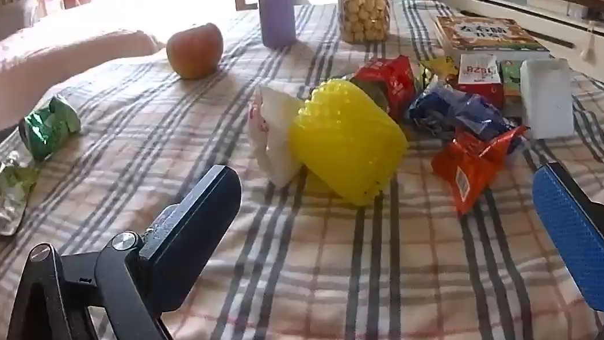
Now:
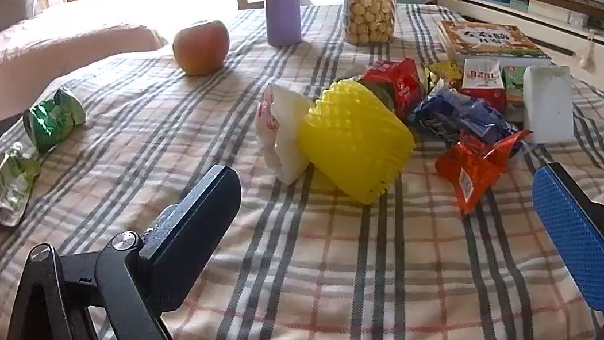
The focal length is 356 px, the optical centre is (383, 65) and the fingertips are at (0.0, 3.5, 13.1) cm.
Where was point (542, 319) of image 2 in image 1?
[543, 322]
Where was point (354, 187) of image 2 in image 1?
[348, 189]
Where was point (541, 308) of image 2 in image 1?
[541, 311]
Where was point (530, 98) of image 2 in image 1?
[528, 93]
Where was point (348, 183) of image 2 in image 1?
[341, 185]
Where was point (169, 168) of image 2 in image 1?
[162, 174]
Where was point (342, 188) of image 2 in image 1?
[335, 190]
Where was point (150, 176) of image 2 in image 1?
[144, 182]
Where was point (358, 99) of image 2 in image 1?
[348, 98]
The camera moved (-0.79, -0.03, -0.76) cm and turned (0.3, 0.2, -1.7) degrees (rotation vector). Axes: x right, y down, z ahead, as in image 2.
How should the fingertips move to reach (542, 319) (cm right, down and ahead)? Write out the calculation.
Same point in image 1: (543, 322)
Lens distortion: too large to triangulate
Depth by eye ≈ 16.0 cm
Right of the camera ≈ 9.8 cm
Down from the camera ≈ 15.6 cm
From the fingertips = (right, down, depth) − fingertips = (9.8, 15.6, 16.0) − (0.0, 3.5, 13.1) = (9.8, 12.1, 2.9) cm
Between the fingers? no
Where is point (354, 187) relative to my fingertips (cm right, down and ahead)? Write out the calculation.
Same point in image 1: (348, 189)
Lens distortion: too large to triangulate
Depth by eye ≈ 25.9 cm
Right of the camera ≈ -2.2 cm
Down from the camera ≈ 9.3 cm
From the fingertips = (right, down, depth) − fingertips = (-2.2, 9.3, 25.9) − (0.0, 3.5, 13.1) = (-2.2, 5.8, 12.8) cm
Between the fingers? no
